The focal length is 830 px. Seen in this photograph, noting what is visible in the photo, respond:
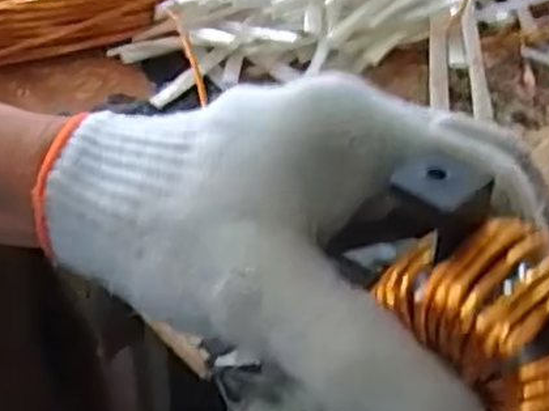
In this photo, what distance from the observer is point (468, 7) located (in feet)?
1.867

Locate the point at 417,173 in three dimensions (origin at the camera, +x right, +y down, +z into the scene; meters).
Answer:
(0.036, -0.009, 0.222)

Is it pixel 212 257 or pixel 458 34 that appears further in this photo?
pixel 458 34

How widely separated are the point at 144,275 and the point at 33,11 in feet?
1.244

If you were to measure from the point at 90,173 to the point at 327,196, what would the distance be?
0.073m

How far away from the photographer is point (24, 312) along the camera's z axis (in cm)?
108.8

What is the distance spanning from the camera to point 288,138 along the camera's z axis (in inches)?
9.68

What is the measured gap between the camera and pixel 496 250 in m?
0.218

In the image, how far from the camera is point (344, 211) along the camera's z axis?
242 millimetres

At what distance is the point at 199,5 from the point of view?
56.8 cm

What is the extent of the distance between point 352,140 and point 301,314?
53mm

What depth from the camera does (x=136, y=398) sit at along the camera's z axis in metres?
1.111

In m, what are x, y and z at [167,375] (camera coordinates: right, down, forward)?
(-0.141, 0.219, 1.111)

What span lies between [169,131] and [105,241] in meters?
0.040

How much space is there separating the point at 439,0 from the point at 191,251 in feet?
1.340

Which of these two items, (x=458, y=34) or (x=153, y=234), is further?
(x=458, y=34)

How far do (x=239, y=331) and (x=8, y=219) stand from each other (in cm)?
9.8

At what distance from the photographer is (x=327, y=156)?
0.798ft

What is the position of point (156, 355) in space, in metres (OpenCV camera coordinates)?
(-0.156, 0.194, 1.106)

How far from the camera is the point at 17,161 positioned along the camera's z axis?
26.3 centimetres
